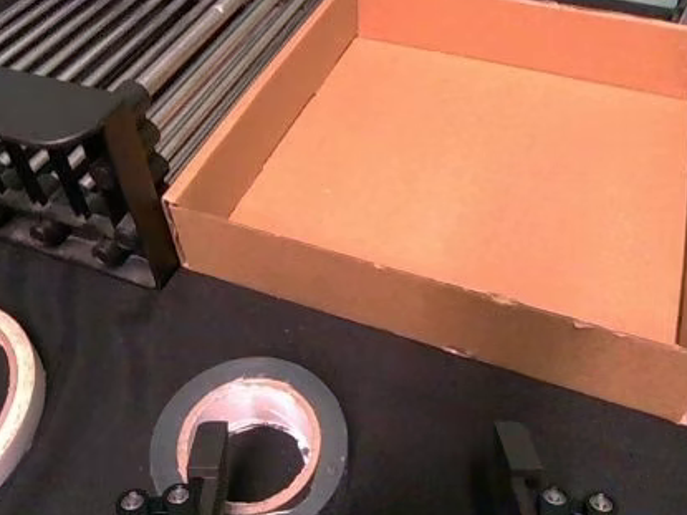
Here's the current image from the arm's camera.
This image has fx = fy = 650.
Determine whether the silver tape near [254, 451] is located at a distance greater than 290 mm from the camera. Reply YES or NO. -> NO.
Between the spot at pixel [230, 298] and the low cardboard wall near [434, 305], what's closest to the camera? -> low cardboard wall near [434, 305]
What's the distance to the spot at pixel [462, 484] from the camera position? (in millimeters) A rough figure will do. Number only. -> 208
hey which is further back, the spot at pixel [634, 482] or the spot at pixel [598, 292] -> spot at pixel [598, 292]
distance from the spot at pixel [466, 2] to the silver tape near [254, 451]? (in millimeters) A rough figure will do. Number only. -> 263
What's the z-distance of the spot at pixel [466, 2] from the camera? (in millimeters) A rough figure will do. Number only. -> 353
